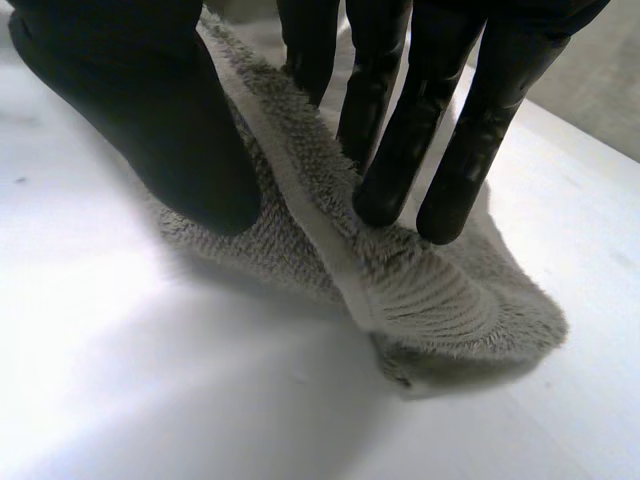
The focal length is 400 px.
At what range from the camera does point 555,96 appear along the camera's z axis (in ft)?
1.969

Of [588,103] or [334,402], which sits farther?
[588,103]

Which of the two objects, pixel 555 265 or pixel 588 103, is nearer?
pixel 555 265

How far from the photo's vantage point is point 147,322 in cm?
18.4

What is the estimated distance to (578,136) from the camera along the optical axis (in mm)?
551

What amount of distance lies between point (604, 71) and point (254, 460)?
66.3cm

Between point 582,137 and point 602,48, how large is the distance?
12.3cm

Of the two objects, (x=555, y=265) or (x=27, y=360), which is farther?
(x=555, y=265)

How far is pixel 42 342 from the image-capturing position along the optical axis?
0.170 metres

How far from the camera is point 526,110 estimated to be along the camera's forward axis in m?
0.580

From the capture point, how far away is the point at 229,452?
158mm

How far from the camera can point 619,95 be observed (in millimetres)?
541

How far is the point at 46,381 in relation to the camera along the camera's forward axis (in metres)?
0.161

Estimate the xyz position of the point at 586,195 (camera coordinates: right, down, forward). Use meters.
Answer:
(0.249, -0.038, 0.361)

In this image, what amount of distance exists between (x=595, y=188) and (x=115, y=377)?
1.385 ft

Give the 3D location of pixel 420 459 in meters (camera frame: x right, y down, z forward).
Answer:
(0.045, 0.097, 0.170)

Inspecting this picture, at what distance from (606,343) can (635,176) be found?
376 mm
